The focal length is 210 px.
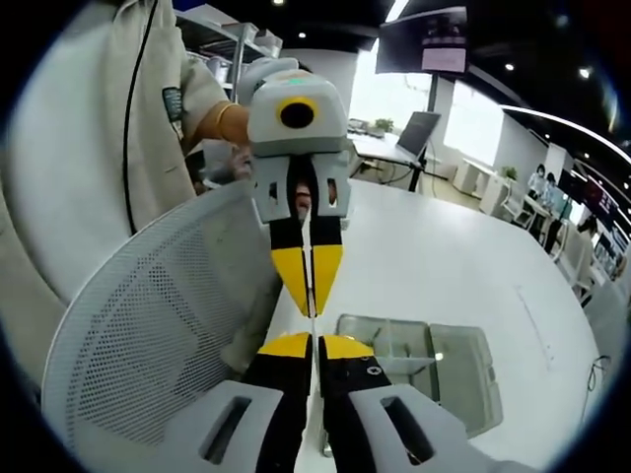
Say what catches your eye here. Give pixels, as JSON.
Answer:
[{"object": "clear divider", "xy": [314, 323]}]

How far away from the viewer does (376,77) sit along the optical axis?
3.33 metres

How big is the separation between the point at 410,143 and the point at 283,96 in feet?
2.95

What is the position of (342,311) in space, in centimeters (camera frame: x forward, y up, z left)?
(28.1, -10.0, -3.7)

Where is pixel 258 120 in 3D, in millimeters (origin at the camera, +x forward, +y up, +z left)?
(125, 85, 40)

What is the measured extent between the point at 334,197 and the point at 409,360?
0.18 m

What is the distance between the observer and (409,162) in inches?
28.63

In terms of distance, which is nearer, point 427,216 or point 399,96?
point 427,216

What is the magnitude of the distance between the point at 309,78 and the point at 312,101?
0.069 ft

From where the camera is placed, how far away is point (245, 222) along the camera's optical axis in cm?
27.0

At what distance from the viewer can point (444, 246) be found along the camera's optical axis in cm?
45.1

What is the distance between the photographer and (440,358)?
0.634ft

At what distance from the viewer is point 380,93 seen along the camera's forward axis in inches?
137.77

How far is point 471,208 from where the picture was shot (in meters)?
2.93

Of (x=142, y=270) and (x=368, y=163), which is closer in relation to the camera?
(x=142, y=270)

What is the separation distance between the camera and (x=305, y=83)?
10.5cm

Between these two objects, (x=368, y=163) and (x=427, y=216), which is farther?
(x=368, y=163)

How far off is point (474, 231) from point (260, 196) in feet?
2.32
